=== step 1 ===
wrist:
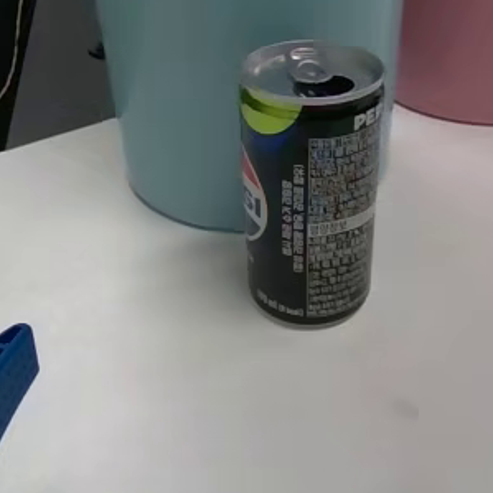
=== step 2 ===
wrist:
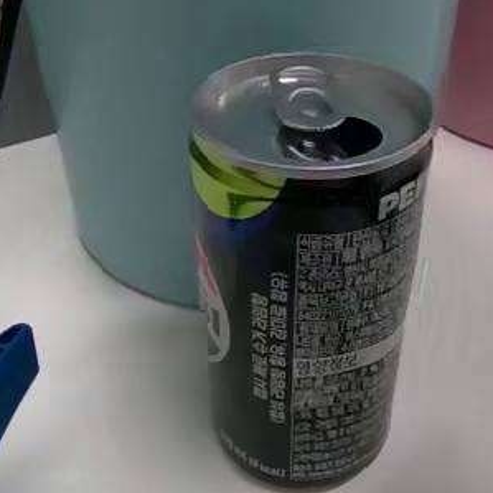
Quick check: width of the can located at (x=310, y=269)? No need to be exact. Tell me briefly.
Looks like 2 inches.
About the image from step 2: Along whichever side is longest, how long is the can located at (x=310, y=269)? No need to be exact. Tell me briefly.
Roughly 4 inches at its longest.
